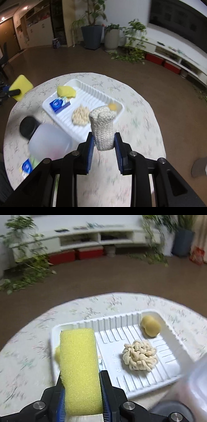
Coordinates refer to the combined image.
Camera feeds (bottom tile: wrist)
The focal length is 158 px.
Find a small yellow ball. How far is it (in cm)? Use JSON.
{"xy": [151, 325], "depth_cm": 33.9}
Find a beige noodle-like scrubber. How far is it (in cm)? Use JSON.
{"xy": [138, 356], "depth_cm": 27.7}
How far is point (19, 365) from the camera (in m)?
0.319
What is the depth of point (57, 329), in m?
0.350
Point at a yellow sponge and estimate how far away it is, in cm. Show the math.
Position in the image: (80, 366)
Edges: (59, 374), (98, 370)
Size in the image = √((98 − 59)² + (374 − 370)²) = 39 px
True size ≈ 2.6 cm
Distance from the camera = focal length × true size / size in the image = 158 × 2.6 / 39 = 10.5 cm
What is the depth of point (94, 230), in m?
1.523
